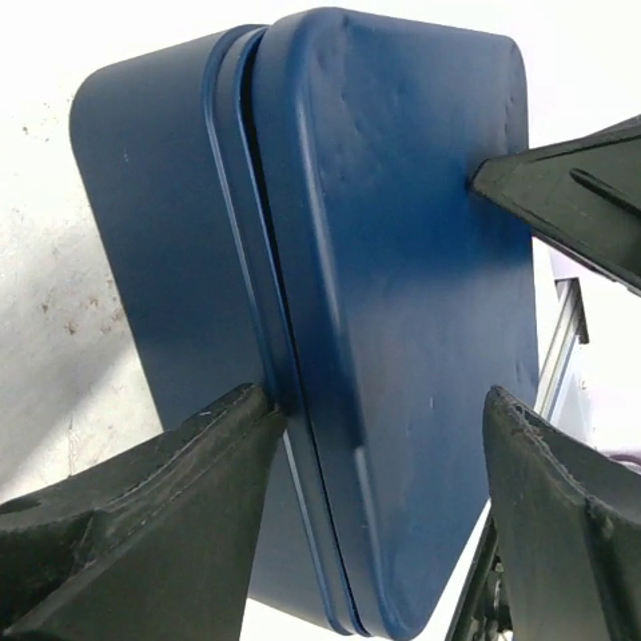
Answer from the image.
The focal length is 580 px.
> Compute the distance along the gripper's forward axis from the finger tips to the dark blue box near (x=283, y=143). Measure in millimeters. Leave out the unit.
25
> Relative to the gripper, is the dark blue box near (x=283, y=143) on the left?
Yes
